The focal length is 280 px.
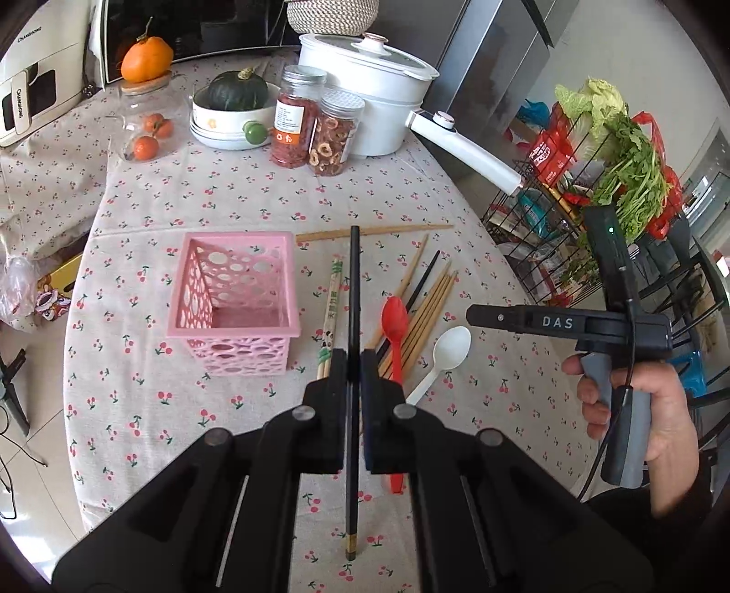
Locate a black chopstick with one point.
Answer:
(353, 283)

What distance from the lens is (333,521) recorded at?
0.546ft

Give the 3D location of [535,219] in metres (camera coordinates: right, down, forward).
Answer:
(0.353, -0.130, 0.448)

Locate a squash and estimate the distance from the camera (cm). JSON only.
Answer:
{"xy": [237, 93], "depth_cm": 30.9}

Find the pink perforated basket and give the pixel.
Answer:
[237, 326]

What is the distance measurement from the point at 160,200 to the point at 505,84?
0.993 meters

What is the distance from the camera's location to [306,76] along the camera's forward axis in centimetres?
26.5

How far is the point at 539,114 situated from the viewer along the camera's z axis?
5.574ft

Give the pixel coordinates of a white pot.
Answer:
(369, 111)

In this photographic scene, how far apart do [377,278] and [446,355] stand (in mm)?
115

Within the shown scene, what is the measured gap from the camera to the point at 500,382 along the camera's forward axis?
0.273 metres

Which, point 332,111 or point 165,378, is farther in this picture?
point 332,111

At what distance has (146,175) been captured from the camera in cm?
29.7

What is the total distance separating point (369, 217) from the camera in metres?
0.363

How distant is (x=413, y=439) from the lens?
0.068m

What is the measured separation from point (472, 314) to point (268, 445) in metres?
0.199

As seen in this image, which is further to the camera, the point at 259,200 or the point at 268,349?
the point at 259,200

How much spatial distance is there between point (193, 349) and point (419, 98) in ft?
1.462

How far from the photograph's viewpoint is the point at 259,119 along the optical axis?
12.84 inches

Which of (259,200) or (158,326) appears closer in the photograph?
(158,326)

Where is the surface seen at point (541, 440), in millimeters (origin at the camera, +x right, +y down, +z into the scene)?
(224, 182, 239)
